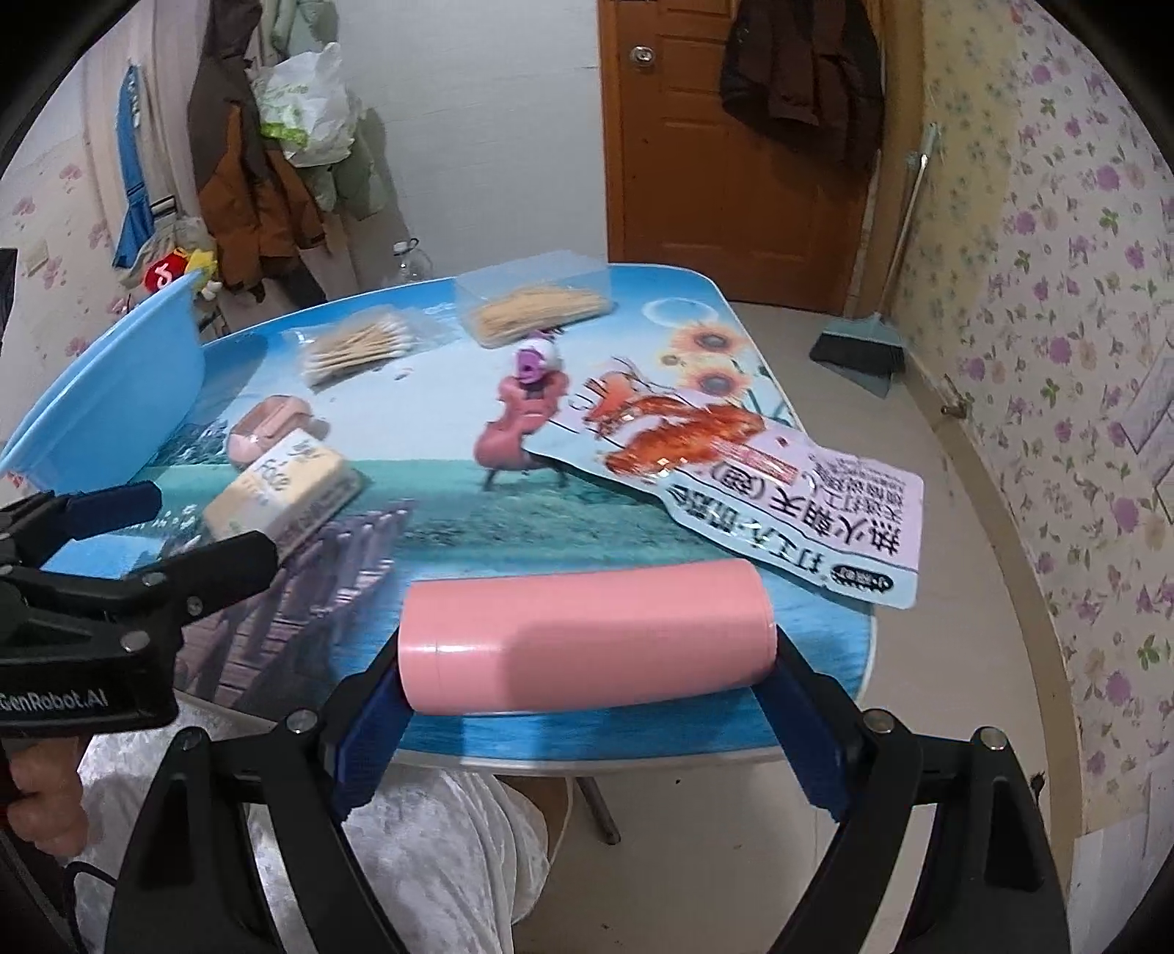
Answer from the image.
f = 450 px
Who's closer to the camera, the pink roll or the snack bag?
the pink roll
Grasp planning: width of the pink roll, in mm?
32 millimeters
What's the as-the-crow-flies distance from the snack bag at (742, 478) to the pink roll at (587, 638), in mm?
96 millimeters
